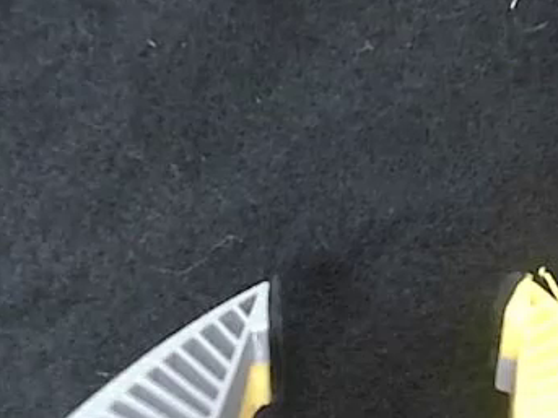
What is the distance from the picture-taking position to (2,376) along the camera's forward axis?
0.132 metres

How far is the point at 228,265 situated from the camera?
0.130 metres

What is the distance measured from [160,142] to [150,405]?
0.050 metres

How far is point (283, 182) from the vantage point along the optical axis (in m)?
0.129

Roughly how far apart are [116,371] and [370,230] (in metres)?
0.051

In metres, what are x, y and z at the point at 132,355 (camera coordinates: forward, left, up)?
(0.132, 0.025, -0.026)

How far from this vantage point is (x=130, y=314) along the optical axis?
13.1 cm

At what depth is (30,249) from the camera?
5.13 inches

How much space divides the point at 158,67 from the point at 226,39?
13mm

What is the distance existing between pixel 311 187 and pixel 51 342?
0.172 ft

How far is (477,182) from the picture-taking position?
0.424 feet

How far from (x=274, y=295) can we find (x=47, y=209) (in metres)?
0.042

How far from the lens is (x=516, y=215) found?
13.0 centimetres

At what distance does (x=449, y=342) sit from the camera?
13.2 cm

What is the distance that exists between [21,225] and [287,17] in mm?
58

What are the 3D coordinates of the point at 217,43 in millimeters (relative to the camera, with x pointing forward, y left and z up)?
(127, 11, 28)

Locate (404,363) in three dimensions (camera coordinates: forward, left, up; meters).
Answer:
(0.132, -0.022, -0.028)

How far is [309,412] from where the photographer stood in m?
0.133
